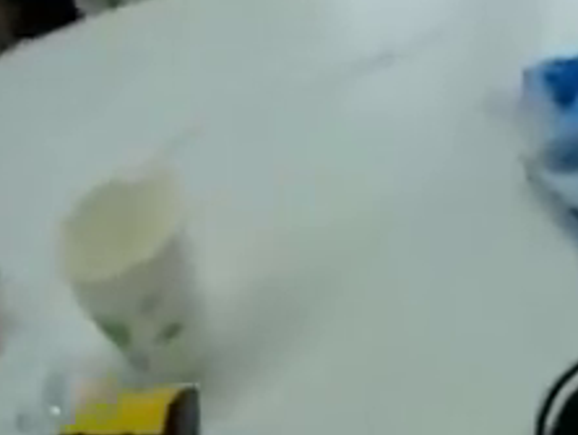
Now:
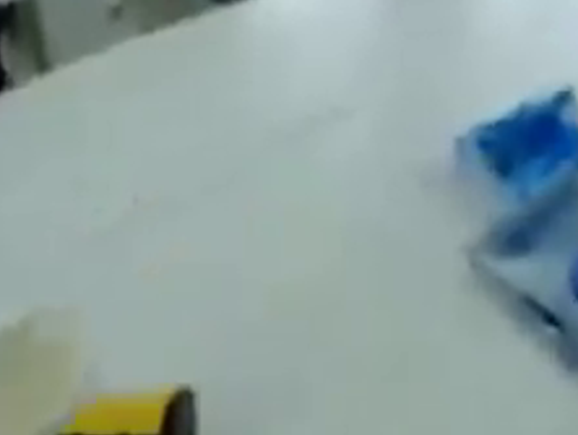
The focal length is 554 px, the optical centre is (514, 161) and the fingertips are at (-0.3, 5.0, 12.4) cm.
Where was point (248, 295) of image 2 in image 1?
[316, 196]
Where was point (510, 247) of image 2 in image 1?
[564, 165]
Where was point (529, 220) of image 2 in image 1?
out of view
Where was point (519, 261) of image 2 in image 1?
[571, 177]
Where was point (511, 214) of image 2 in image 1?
[567, 137]
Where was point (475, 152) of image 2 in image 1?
[540, 83]
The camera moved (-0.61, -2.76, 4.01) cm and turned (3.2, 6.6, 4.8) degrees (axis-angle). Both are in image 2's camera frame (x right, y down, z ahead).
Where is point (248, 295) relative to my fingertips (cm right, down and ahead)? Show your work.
Same point in image 1: (316, 196)
Lens distortion: too large to triangulate
Depth by eye ≈ 29.1 cm
Right of the camera ≈ -15.6 cm
Down from the camera ≈ 7.9 cm
Offset = (right, down, depth) - fingertips = (-15.6, 7.9, 29.1) - (-0.3, 5.0, 12.4) = (-15.3, 2.9, 16.7) cm
Would the fingertips close on that exact spot? no
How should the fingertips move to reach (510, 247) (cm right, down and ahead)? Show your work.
Same point in image 1: (564, 165)
Lens distortion: small
With the camera's turn undone = (564, 165) rotated by (-3.2, -6.6, -4.8) degrees = (502, 194)
Shift in y = 194 - 247 = -53 px
Pixels from centre = 194 - 161 = 33 px
Depth = (focal length · move down - pixels from centre · move ahead) / shift = (554 · (-2.76) - 33 · 4.01) / (-53) = (-1529.04 - 132.33) / (-53) = -1661.37 / (-53) = 31.3 cm
Right of the camera = (x - centre x) · depth / focal length = (510 - 514) · 31.3 / 554 = -0.2 cm
Down from the camera = (y - centre y) · depth / focal length = (247 - 161) · 31.3 / 554 = 4.9 cm
Offset = (right, down, depth) - fingertips = (-0.2, 4.9, 31.3) - (-0.3, 5.0, 12.4) = (0.1, -0.1, 18.9) cm
Would the fingertips close on that exact spot? no
